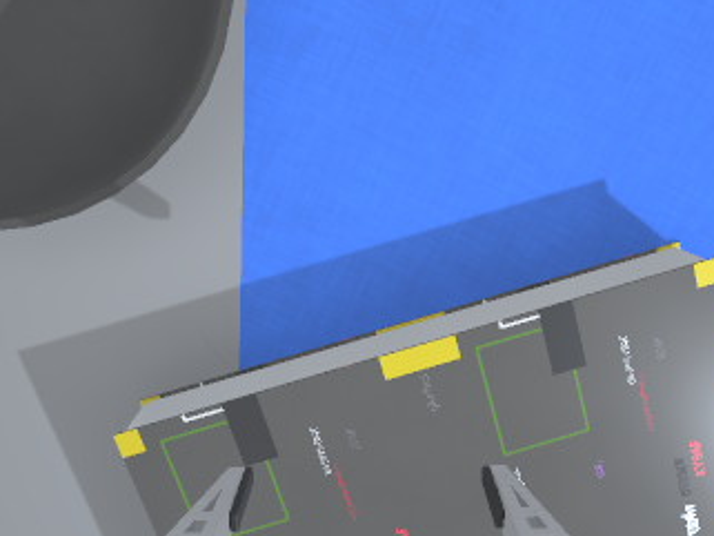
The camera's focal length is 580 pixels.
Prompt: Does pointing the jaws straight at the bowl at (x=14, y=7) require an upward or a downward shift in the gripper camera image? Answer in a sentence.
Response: Camera frame says up.

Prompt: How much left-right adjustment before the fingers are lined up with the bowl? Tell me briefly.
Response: 4 inches to the left, more or less.

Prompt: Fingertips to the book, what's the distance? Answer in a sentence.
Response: The fingertips are 2 inches from the book.

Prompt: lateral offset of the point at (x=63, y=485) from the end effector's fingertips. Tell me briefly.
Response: 5 inches to the left or so.

